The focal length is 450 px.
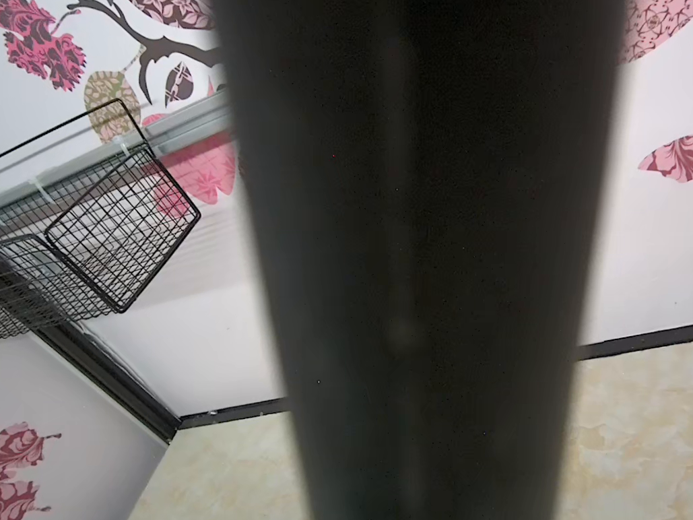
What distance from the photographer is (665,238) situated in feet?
1.539

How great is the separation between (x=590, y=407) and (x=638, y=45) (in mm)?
362

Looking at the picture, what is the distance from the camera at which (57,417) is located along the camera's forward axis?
772 millimetres

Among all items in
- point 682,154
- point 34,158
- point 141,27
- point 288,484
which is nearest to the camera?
point 682,154

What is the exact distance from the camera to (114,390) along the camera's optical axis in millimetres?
835

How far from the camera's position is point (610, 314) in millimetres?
540

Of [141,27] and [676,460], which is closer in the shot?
[676,460]

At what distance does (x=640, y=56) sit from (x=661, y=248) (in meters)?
0.215

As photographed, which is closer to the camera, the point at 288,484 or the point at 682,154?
the point at 682,154

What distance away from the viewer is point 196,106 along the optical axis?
19.10 inches

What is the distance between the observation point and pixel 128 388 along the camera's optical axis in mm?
853

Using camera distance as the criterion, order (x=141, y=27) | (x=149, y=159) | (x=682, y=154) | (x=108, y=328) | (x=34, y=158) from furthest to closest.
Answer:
(x=108, y=328) > (x=34, y=158) > (x=149, y=159) > (x=141, y=27) > (x=682, y=154)

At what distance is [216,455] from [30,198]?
413 millimetres

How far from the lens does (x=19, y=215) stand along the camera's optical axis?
2.051 ft

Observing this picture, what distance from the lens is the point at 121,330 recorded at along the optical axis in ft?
2.621

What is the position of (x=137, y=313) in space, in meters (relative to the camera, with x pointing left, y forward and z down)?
(0.306, 0.766, 0.078)

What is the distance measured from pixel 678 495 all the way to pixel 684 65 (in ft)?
1.255

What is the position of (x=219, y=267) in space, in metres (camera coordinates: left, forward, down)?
(0.165, 0.668, 0.010)

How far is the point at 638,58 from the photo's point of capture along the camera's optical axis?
1.259 ft

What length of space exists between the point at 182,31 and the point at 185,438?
24.07 inches

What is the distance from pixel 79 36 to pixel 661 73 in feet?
1.849

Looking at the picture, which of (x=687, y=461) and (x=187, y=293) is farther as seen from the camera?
(x=187, y=293)

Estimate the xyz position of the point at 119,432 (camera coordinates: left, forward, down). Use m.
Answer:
(0.365, 0.840, 0.270)
